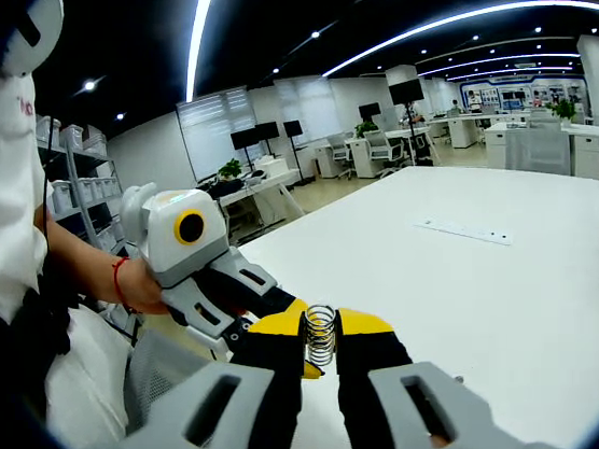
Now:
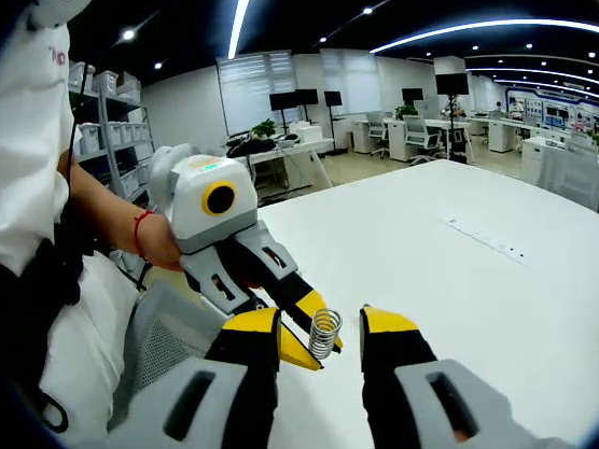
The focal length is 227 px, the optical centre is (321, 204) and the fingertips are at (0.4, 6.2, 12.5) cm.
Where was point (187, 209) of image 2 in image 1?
[161, 241]
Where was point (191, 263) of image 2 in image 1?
[172, 296]
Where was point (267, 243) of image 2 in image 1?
[243, 266]
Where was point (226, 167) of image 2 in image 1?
[192, 196]
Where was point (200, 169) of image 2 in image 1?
[168, 201]
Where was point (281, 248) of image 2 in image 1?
[257, 267]
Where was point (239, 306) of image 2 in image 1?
[226, 328]
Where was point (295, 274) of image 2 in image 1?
[276, 288]
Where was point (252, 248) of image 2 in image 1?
[229, 272]
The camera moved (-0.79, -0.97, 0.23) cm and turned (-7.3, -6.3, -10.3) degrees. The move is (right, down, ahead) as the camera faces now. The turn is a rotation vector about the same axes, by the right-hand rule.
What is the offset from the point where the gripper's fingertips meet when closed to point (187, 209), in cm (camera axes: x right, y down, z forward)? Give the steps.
Same point in image 1: (161, 241)
Lens distortion: too large to triangulate
Estimated depth ≈ 13.7 cm
Right of the camera ≈ -9.2 cm
Down from the camera ≈ 0.4 cm
From the fingertips = (right, down, depth) - fingertips = (-9.2, 0.4, 13.7) - (0.4, 6.2, 12.5) = (-9.6, -5.8, 1.2) cm
Between the fingers? no
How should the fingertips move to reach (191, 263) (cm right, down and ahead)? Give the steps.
Same point in image 1: (172, 296)
Lens distortion: too large to triangulate
Estimated depth ≈ 15.2 cm
Right of the camera ≈ -10.1 cm
Down from the camera ≈ 4.6 cm
From the fingertips = (right, down, depth) - fingertips = (-10.1, 4.6, 15.2) - (0.4, 6.2, 12.5) = (-10.5, -1.6, 2.7) cm
Between the fingers? no
